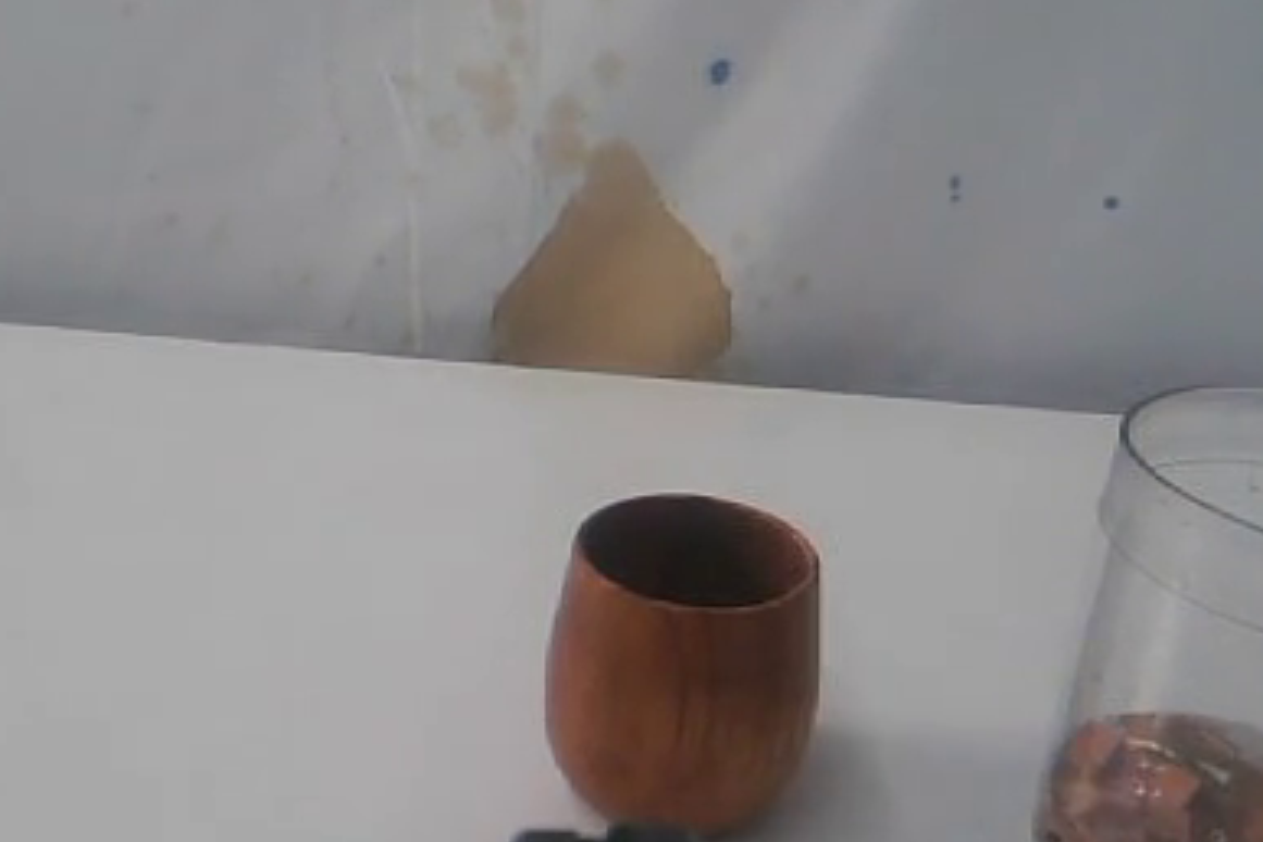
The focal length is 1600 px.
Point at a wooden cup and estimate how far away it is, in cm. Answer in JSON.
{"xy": [686, 628], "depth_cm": 39.6}
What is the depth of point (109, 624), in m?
0.51
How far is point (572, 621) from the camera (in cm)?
41.8
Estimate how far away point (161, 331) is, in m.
0.78
